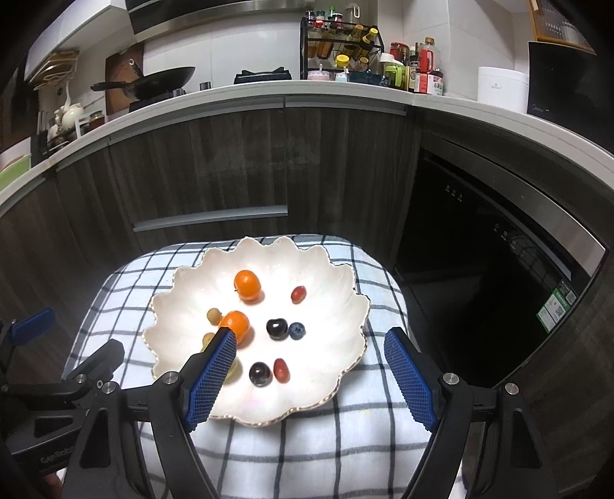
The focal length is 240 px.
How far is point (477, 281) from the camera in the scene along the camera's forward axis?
44.0 cm

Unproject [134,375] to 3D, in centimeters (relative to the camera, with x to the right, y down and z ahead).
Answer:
(-25.2, 16.0, 24.2)

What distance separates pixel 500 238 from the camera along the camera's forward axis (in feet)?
1.150

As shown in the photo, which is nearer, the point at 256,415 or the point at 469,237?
the point at 256,415

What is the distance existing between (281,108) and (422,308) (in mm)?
742

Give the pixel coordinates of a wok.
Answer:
[161, 83]

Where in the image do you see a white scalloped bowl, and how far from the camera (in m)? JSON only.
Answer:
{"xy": [330, 276], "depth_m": 0.340}

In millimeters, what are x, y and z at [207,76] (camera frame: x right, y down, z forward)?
(-505, -916, 800)

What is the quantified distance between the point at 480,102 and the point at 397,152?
1.291 ft

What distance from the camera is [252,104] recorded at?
51.8 cm

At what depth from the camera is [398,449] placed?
7.24 inches

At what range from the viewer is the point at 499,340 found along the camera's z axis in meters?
0.357

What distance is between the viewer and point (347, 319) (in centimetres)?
28.9

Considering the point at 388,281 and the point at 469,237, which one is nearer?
the point at 388,281

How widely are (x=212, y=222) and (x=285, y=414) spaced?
2.255 feet

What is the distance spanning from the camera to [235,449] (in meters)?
0.191

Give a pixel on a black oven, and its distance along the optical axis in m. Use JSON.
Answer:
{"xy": [499, 269], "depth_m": 0.363}

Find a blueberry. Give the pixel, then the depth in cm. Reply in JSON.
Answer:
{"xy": [296, 331], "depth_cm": 30.1}

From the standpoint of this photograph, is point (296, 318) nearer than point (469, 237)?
Yes

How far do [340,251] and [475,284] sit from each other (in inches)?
12.98

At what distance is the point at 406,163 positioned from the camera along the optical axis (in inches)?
26.36

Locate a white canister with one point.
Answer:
(502, 88)
